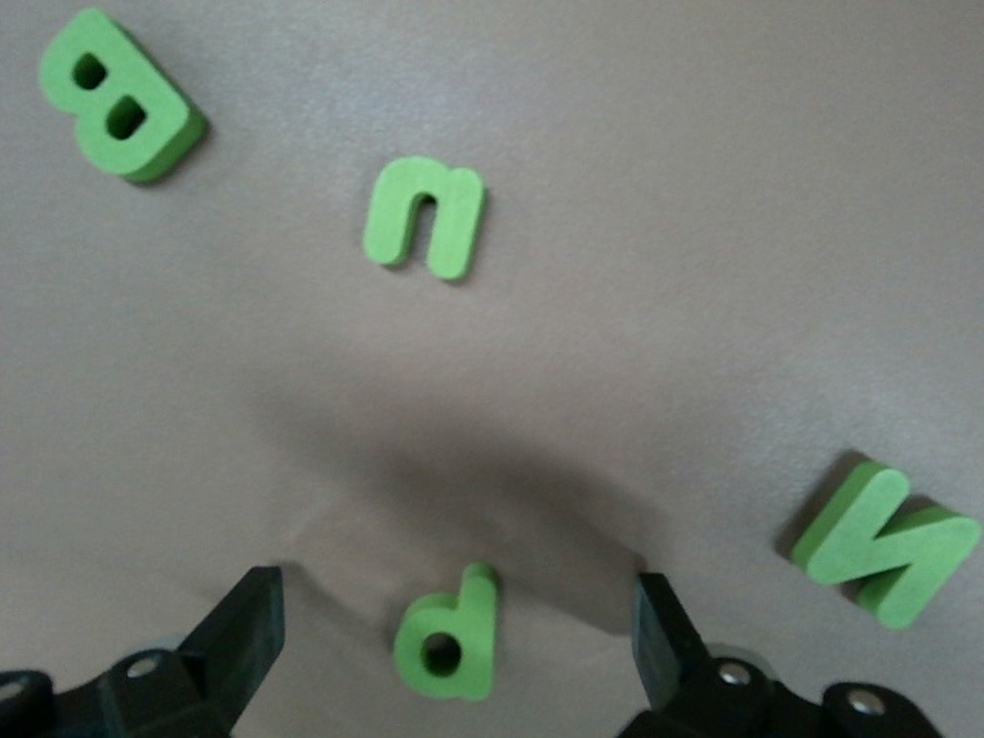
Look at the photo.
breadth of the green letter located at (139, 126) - 2 cm
